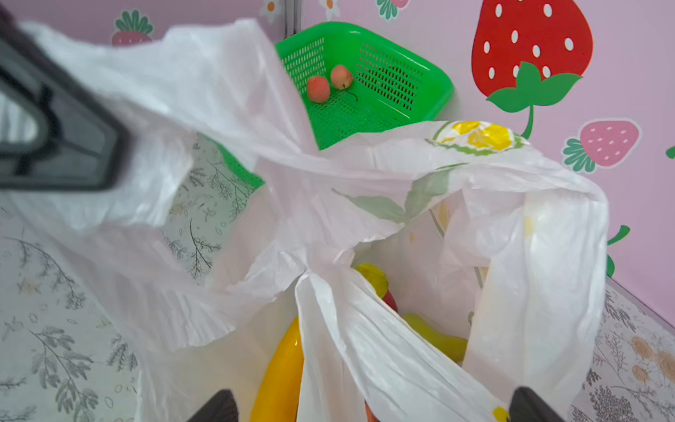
Input: how far between the spot at pixel x=146, y=135 and the spot at pixel x=526, y=204
Report lengths in m. Roughly is fine.
Output: 0.17 metres
Input: How far do you reckon the spot at pixel x=669, y=274 is from the spot at pixel x=27, y=199 in m? Roughly is fine.
Output: 0.65 metres
Input: Give me the direct distance from the spot at pixel x=302, y=10 to the spot at pixel x=637, y=86. Report lengths in m. Roughly is fine.
Output: 0.65 metres
Input: camera to the spot at pixel x=669, y=274 longer than camera to the spot at pixel x=302, y=10?
Output: no
